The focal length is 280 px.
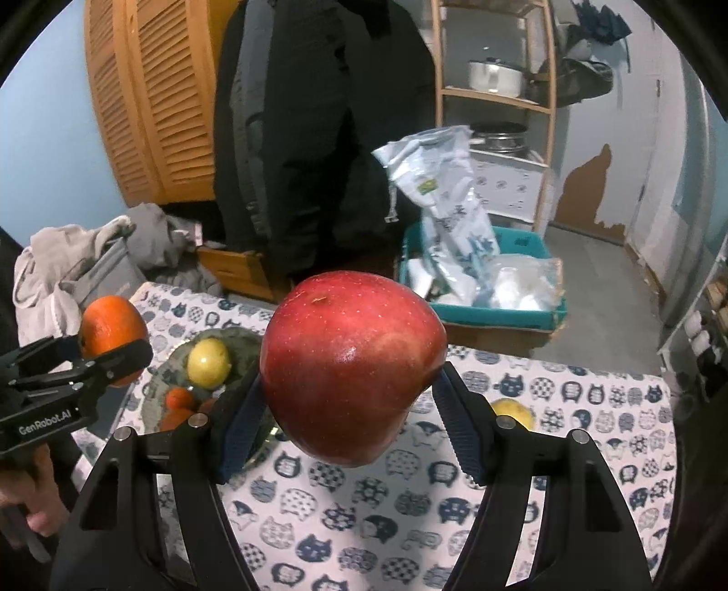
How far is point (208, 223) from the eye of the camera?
98.7 centimetres

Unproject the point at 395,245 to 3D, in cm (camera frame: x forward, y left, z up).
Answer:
(63.8, -10.0, 11.3)

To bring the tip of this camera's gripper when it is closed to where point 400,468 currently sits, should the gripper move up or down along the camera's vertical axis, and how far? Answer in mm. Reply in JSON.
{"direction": "down", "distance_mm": 169}

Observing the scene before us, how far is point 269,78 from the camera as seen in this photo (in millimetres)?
406

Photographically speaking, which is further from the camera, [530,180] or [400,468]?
[530,180]

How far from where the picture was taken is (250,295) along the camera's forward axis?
101.4 centimetres

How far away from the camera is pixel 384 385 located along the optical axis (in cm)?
7.5

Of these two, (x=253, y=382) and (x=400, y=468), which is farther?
(x=400, y=468)

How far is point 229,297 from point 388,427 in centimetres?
109.3

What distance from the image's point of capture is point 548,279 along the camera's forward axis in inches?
16.90

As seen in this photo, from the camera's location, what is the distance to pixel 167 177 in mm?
744

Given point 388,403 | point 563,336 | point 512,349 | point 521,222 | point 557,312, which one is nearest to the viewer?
point 388,403

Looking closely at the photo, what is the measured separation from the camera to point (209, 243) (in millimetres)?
980

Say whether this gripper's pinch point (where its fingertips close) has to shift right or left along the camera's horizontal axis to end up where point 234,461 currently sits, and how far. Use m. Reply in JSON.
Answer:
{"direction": "left", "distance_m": 0.036}

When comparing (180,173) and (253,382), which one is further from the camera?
(180,173)

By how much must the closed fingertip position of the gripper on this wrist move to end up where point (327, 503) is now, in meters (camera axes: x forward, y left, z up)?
(0.116, 0.028, -0.193)

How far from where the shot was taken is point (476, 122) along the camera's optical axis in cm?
68.8

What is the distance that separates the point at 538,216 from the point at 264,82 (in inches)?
28.28

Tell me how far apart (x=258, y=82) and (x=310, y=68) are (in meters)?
0.11

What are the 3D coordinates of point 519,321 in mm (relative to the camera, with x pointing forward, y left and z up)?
(461, -316, -52)

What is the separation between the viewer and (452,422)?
0.09 meters

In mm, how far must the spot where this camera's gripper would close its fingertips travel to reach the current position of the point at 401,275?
429

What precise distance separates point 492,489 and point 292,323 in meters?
0.07

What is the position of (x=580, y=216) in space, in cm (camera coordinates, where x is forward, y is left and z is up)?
(118.1, -132.8, 45.4)

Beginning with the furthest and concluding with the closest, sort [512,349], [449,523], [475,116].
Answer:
[475,116]
[512,349]
[449,523]

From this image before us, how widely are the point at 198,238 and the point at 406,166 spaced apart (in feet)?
2.79

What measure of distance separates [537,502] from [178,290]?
741mm
